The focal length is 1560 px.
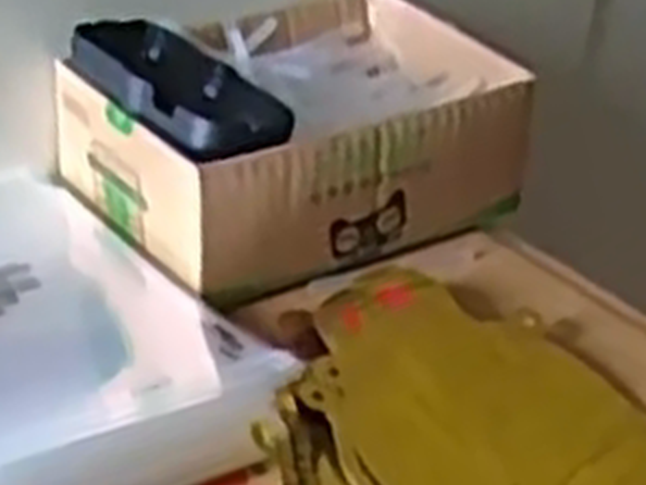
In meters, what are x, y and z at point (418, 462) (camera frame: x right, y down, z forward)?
(0.036, 0.082, 0.583)

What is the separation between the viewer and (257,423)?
56.8 centimetres

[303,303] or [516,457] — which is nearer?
[516,457]

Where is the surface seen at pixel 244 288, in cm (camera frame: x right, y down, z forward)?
(-3.4, 2.0, 66.9)

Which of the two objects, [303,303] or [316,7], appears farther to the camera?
[316,7]

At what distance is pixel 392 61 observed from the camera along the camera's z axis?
79.2cm

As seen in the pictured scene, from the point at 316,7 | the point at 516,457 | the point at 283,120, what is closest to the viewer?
the point at 516,457

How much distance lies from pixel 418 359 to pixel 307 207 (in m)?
0.093

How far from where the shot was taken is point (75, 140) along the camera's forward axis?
72.1 cm

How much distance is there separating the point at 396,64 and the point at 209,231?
188 mm

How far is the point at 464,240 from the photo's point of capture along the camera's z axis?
28.85 inches

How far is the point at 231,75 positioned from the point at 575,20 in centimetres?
30.5

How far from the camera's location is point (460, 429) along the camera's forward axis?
0.594 m

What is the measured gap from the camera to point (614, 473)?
58.5cm

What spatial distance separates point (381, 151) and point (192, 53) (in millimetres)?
101

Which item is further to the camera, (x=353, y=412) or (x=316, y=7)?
(x=316, y=7)

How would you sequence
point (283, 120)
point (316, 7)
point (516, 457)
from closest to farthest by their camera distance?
1. point (516, 457)
2. point (283, 120)
3. point (316, 7)

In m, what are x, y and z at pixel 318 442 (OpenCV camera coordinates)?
(-0.002, 0.076, 0.590)

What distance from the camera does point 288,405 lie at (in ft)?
1.933

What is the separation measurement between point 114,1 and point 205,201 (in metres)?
0.216

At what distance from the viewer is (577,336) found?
67.5cm

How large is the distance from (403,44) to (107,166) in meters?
0.178

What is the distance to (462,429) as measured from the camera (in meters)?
0.594
